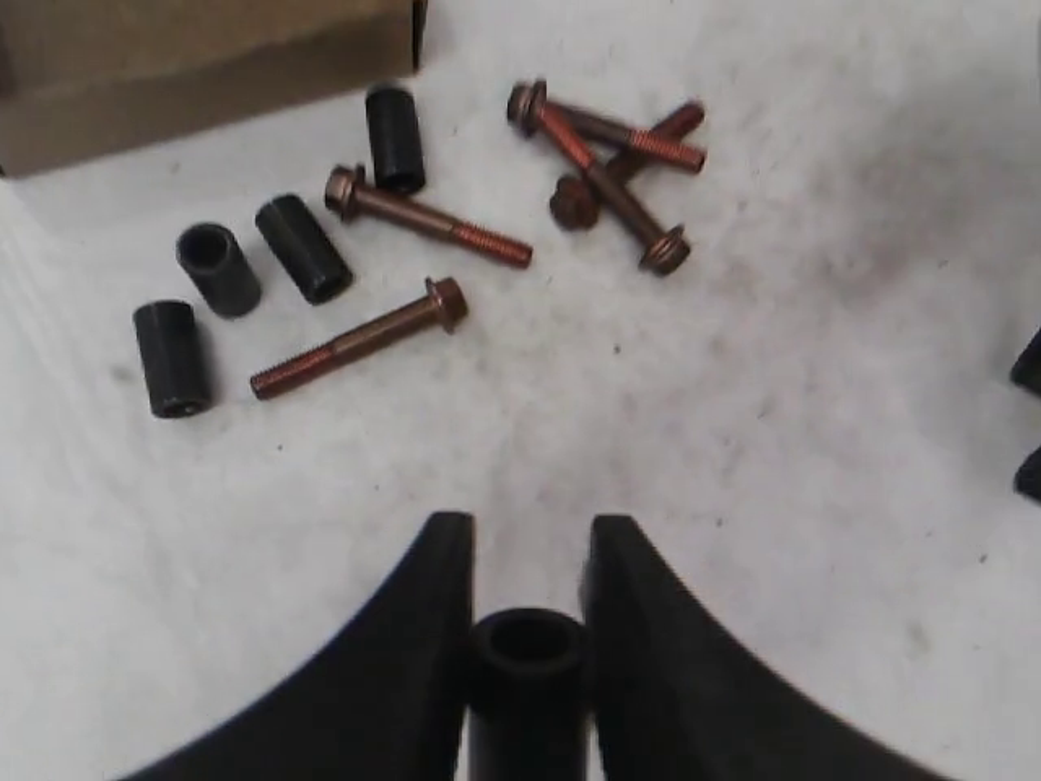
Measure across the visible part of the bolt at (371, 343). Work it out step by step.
Real size ≈ 7.0 cm
Edges: (278, 396), (463, 292)
Size in pixels = √((463 - 278)² + (396 - 292)²) = 212 px
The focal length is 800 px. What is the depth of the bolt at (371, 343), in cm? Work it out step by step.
Depth = focal length × real size / size in pixels = 800 × 7.0 / 212 = 26.4 cm
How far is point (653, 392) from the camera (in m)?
0.28
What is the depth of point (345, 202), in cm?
27.3
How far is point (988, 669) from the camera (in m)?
0.27
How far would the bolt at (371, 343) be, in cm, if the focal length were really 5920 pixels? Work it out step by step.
Depth = focal length × real size / size in pixels = 5920 × 7.0 / 212 = 195.5 cm
